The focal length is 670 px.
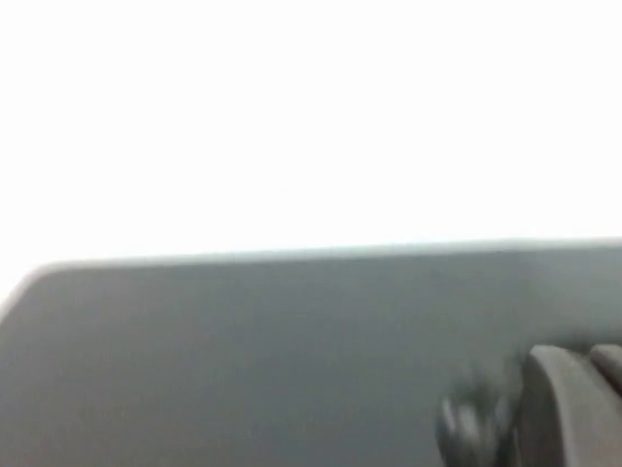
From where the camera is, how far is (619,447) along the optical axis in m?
0.08

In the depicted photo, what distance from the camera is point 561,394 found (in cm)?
9.2

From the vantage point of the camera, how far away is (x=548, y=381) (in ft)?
0.32

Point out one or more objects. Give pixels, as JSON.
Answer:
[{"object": "ear cup", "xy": [472, 432]}]

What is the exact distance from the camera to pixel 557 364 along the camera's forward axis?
0.10 m
